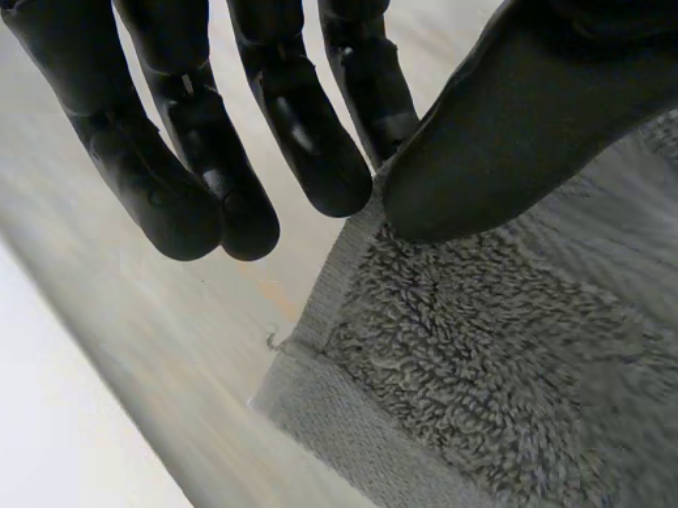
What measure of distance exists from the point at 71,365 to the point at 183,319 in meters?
0.12

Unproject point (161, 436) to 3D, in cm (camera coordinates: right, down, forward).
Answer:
(-16.5, 17.0, 46.9)

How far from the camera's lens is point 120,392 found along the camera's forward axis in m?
0.47

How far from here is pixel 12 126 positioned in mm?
493

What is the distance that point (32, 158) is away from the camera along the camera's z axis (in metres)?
0.49

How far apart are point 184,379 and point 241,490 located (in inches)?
4.44

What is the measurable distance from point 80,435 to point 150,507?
9.0cm

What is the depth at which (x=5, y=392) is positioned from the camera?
0.43 m

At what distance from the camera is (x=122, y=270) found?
18.57 inches

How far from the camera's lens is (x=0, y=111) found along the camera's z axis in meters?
0.50

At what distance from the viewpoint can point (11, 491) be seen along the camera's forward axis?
397 millimetres

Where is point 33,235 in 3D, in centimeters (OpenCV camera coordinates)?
(-29.7, -1.8, 49.0)

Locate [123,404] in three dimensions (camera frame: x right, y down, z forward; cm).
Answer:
(-20.3, 14.1, 47.4)

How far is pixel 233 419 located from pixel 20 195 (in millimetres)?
301

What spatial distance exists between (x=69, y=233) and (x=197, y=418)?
0.21 meters

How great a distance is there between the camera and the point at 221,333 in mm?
455

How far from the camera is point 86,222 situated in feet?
1.57

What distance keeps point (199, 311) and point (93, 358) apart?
0.12 meters
